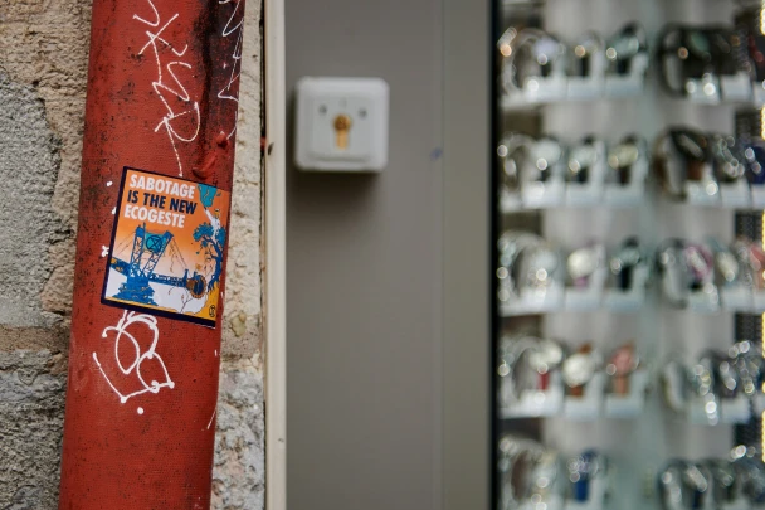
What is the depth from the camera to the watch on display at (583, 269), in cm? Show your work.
Edge pixels: (584, 246), (584, 287)
Real size across the view ≈ 11.9 cm
Size in the image = 287 - 246 = 41 px
Focal length ≈ 820 px
Depth = focal length * real size / size in the image = 820 * 11.9 / 41 = 238.0 cm
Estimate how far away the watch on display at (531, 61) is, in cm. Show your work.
Edge pixels: (531, 28), (531, 95)
Real size across the view ≈ 18.5 cm
Size in the image = 95 - 28 = 67 px
Depth = focal length * real size / size in the image = 820 * 18.5 / 67 = 226.4 cm
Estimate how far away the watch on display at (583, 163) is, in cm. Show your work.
Edge pixels: (585, 137), (585, 184)
Real size across the view ≈ 13.8 cm
Size in the image = 184 - 137 = 47 px
Depth = focal length * real size / size in the image = 820 * 13.8 / 47 = 240.8 cm
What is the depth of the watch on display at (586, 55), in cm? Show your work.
Edge pixels: (588, 32), (588, 77)
Real size across the view ≈ 12.9 cm
Size in the image = 77 - 32 = 45 px
Depth = focal length * real size / size in the image = 820 * 12.9 / 45 = 235.1 cm
